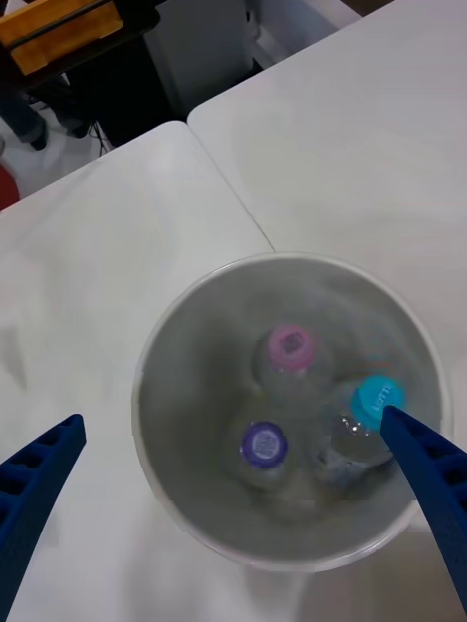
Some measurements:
Operator: In terms of distance from the camera, does the plastic bottle at 292,350 exceed point 44,568?
Robot: no
Operator: In terms of distance from the camera, does point 359,84 exceed the light-blue-capped bottle at 372,403?
Robot: yes
Operator: In terms of distance from the camera, does point 234,33 exceed point 451,193?
Robot: yes
Operator: In terms of distance from the camera, does point 226,494 exceed point 67,402?
Robot: no
Operator: For the log: distance between the light-blue-capped bottle at 372,403 and point 234,33? Answer in inches. Leave out the unit.
Robot: 50.2
Operator: What distance is point 106,332 from the camera at? Answer in inches. Leave out the unit.
Robot: 22.3
Operator: Can you measure point 451,193 to the plastic bottle at 292,350? Answer in inches. Leave out the unit.
Robot: 17.1
